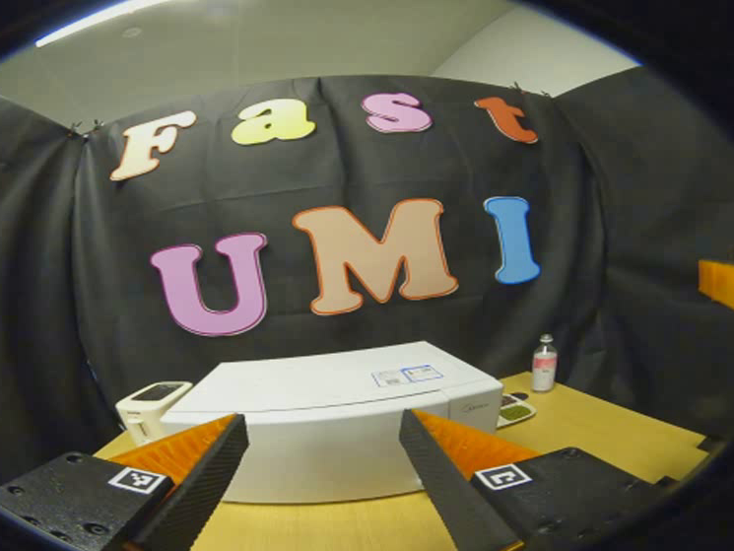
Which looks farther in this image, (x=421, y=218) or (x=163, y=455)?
(x=421, y=218)

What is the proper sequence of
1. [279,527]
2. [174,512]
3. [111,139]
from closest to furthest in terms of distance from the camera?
1. [174,512]
2. [279,527]
3. [111,139]

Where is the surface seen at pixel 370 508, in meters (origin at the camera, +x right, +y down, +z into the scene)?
(0.022, 0.355, 0.317)

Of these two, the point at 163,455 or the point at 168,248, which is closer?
the point at 163,455

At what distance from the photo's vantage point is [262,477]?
0.299m

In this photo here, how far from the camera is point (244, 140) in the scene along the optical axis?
2.272ft

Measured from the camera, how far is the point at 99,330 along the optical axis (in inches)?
23.45

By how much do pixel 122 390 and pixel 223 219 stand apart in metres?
0.601

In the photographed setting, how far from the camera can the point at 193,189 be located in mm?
669

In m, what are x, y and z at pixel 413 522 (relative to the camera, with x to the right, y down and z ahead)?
(0.081, 0.362, 0.287)

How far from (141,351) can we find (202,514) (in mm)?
780

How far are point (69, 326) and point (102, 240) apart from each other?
29.5 centimetres

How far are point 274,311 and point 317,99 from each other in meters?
0.666

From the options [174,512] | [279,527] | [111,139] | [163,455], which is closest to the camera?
[174,512]

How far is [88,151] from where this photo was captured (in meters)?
0.591

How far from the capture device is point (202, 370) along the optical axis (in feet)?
2.168

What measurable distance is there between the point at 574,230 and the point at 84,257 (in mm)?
1379

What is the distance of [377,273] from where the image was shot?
75.0 cm

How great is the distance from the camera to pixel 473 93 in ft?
2.766

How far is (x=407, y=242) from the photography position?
76.7 cm

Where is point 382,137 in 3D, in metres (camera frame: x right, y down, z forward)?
(0.055, -0.418, 0.768)

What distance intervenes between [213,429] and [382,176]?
0.757 m

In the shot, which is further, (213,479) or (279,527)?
(279,527)
